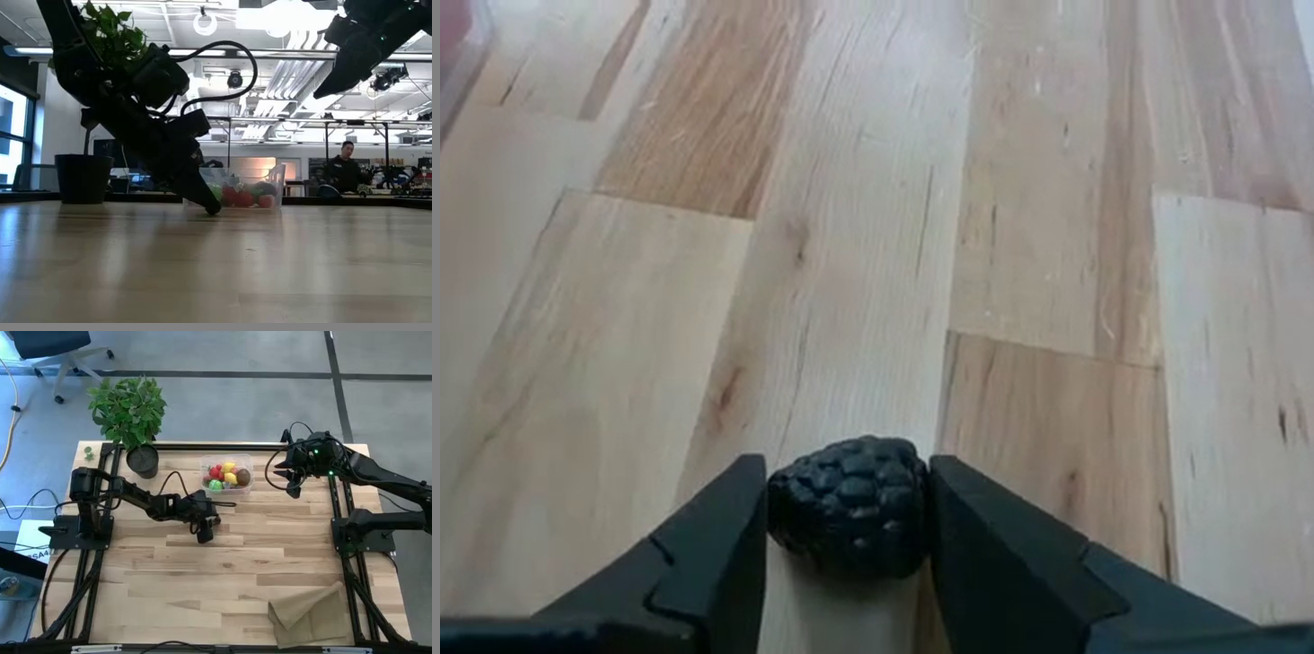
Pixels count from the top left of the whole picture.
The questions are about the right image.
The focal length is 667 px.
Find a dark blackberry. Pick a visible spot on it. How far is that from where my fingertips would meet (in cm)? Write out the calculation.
Where the fingertips would meet: pixel (859, 492), depth ≈ 11.0 cm
Dark blackberry: pixel (851, 509), depth ≈ 10.0 cm
Ahead = object depth - fingertip depth = 10.0 - 11.0 = -1.0 cm
Right of the fingertips ≈ -0.2 cm
Down from the fingertips ≈ 0.1 cm
Distance = √(ahead² + right² + down²) = √((-1.0)² + (-0.2)² + 0.1²) = 1.0 cm
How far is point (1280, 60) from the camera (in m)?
0.177
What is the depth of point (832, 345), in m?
0.132
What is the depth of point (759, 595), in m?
0.090
